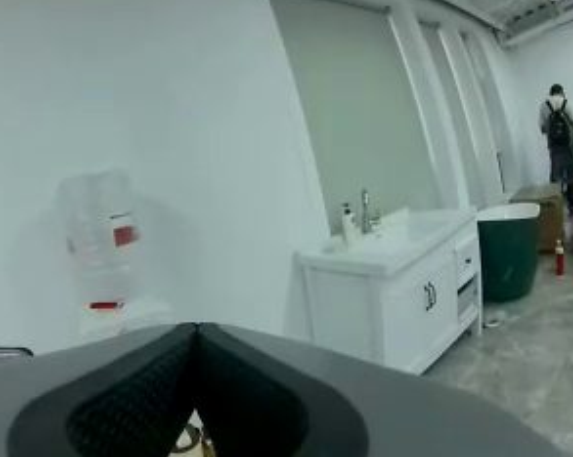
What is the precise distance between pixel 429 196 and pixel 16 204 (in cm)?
284.3

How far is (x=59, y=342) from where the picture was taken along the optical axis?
932 mm

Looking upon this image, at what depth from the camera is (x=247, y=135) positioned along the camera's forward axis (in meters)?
1.383

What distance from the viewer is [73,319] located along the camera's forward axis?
0.964 metres

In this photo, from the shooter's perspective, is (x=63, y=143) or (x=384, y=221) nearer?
(x=63, y=143)

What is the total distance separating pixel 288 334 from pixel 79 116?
1.442 metres

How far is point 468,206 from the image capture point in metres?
2.641

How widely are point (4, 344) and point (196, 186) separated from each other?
106.4 centimetres

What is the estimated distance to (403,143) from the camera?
7.722 feet

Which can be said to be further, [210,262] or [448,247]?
[448,247]

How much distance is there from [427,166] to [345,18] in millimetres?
1417

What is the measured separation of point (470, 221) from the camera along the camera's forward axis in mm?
1661

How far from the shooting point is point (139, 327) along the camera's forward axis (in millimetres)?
843

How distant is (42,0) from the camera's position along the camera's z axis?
783mm

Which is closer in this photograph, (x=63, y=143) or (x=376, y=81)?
(x=63, y=143)

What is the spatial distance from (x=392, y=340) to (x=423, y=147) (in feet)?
6.163

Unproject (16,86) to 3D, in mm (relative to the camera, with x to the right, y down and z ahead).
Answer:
(-1075, -565, 777)

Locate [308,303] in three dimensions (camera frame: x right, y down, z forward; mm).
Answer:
(119, 394, 1584)

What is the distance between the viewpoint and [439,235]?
4.672 ft

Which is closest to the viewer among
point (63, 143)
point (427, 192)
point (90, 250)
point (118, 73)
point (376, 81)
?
point (90, 250)

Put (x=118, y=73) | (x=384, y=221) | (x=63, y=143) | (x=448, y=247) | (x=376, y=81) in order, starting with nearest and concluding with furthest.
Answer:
(x=63, y=143), (x=118, y=73), (x=448, y=247), (x=384, y=221), (x=376, y=81)

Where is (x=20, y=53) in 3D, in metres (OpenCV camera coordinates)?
(-1.090, -0.731, 0.767)

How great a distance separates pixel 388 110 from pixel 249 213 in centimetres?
157.7
